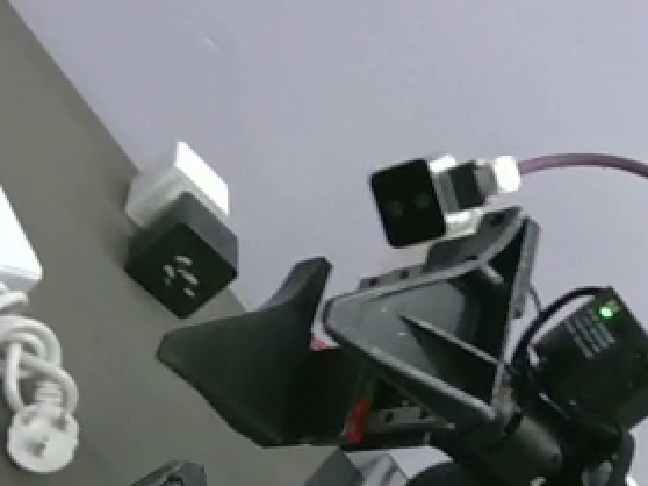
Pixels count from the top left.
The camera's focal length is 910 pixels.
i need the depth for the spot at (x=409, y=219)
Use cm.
Its depth is about 46.6 cm.

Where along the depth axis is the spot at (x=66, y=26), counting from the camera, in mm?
Depth: 901 mm.

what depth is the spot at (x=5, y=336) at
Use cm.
I'd estimate 47.3 cm.

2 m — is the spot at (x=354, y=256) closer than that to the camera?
Yep.

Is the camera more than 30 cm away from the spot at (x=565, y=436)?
Yep.

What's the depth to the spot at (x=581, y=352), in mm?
I'd estimate 431 mm.

